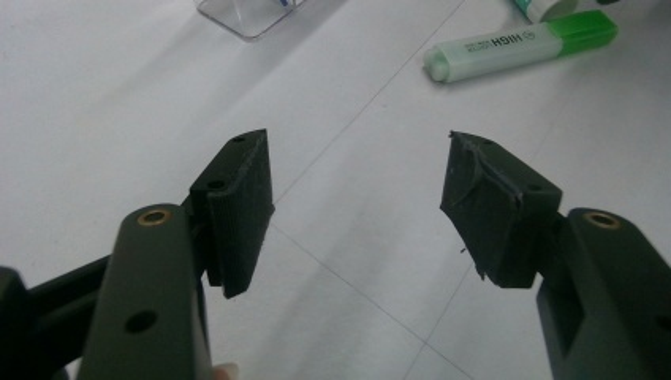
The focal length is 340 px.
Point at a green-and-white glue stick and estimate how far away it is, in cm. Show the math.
Position in the image: (464, 59)
Edges: (424, 67), (614, 24)
Span in pixels = √((614 − 424)² + (67 − 24)²) = 195 px
True span ≈ 12.1 cm
Distance = focal length × true span ÷ span in pixels = 340 × 12.1 ÷ 195 = 21.1 cm
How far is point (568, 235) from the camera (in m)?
0.073
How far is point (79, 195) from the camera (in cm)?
17.5
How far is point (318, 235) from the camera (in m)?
0.164
